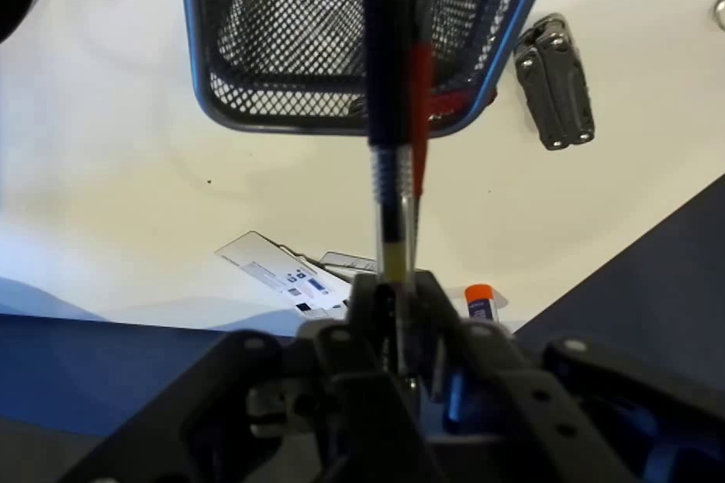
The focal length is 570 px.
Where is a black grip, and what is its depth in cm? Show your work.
Pixel: (387, 20)
Edges: (364, 58), (408, 57)
Size in the image = √((408 − 364)² + (58 − 57)²) = 44 px
Real size ≈ 1.0 cm
Distance from the camera = focal length × real size ÷ size in the image = 570 × 1.0 ÷ 44 = 13.0 cm
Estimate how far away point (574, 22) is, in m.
0.319
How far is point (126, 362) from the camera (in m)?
0.642
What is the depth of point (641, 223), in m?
0.483
